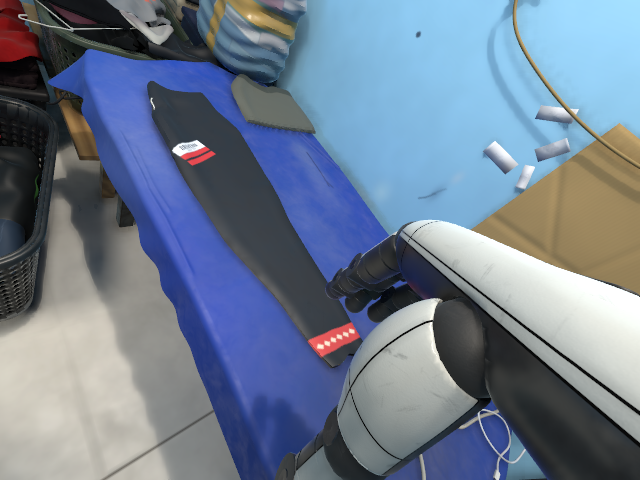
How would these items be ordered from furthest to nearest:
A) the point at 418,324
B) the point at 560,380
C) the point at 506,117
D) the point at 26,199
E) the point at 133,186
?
the point at 26,199, the point at 506,117, the point at 133,186, the point at 418,324, the point at 560,380

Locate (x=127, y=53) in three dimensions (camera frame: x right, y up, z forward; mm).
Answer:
(-543, 526, 820)

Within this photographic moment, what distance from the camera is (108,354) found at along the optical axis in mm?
819

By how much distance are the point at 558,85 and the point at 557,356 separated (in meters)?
0.791

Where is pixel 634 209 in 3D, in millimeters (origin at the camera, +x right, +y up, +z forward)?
(610, 59, 564)

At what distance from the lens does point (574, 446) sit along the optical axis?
6.0 cm

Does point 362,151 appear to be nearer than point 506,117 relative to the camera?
No

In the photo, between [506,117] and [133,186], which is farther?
[506,117]

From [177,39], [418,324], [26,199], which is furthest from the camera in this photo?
[177,39]

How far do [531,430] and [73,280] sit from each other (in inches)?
44.88

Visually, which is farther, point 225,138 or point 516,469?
point 516,469

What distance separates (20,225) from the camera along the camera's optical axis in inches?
27.85

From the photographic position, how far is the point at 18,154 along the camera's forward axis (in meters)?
0.787

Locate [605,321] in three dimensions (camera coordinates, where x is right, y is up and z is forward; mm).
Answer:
(65, -18, 66)

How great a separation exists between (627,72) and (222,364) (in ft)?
2.906

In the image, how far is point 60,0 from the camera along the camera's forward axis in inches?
30.72

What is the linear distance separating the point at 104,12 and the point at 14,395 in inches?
40.32

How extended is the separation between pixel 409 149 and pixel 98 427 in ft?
3.628

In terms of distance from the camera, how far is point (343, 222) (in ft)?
2.648

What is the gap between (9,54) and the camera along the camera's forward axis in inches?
31.00

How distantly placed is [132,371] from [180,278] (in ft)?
1.802

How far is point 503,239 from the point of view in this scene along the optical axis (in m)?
0.722

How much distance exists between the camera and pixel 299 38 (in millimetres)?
1072
